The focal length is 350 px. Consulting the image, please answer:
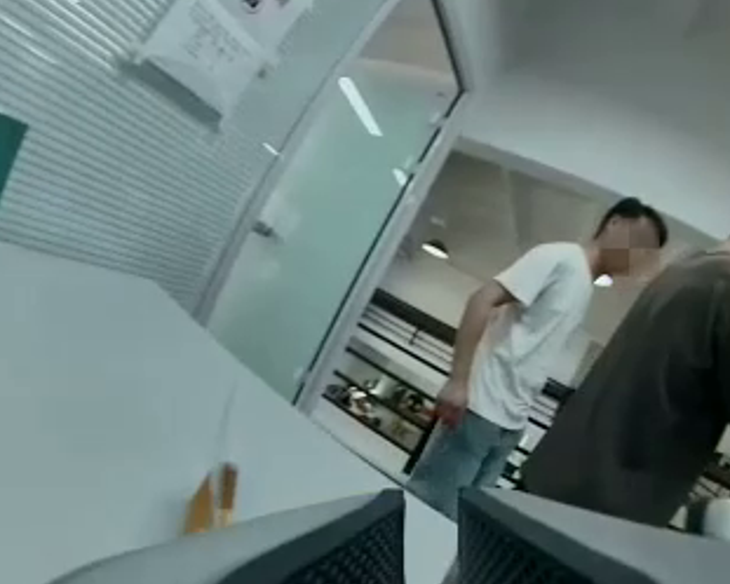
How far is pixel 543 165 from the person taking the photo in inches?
75.74

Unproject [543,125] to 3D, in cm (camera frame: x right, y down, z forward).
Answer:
(108.6, -108.6, 195.6)

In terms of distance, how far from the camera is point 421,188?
2109 millimetres

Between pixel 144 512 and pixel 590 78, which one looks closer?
pixel 144 512

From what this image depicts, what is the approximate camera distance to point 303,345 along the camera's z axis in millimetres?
2066

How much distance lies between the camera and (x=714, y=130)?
1462 mm

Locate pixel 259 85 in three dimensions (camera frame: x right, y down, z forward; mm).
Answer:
(-346, -641, 1044)

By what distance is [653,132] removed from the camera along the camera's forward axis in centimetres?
164.4

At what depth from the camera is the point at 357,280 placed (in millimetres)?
2116

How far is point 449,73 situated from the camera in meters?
1.90

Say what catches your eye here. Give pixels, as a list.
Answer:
- holder (210,498)

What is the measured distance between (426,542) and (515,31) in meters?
2.84

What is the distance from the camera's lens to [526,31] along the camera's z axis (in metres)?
2.13

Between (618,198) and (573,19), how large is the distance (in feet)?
4.99

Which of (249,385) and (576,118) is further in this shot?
(576,118)

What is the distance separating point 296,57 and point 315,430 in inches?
44.71

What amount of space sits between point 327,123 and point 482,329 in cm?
103.8

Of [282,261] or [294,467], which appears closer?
[294,467]
